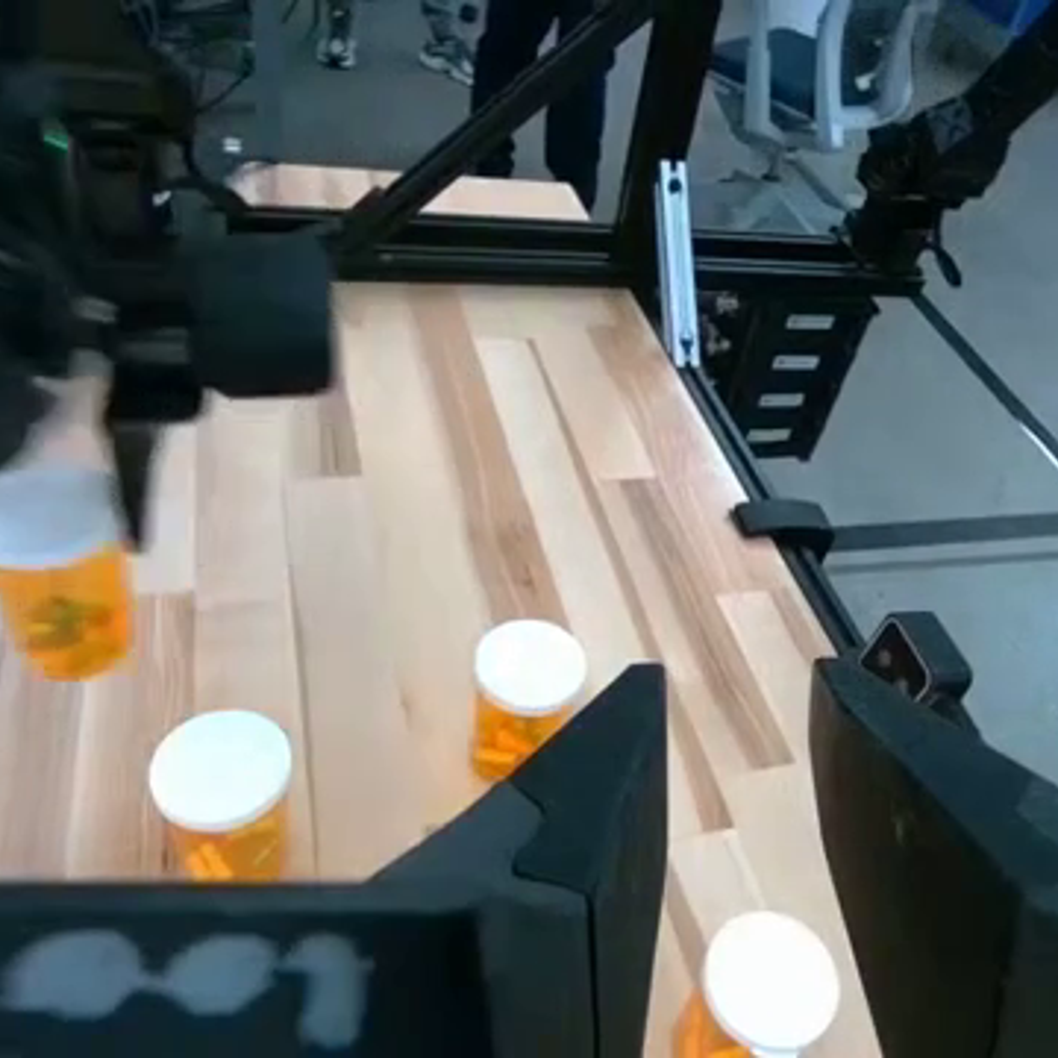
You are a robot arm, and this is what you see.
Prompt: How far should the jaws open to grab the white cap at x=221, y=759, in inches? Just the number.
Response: 1.7

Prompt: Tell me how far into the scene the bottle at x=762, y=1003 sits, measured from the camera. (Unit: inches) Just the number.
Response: 12.2

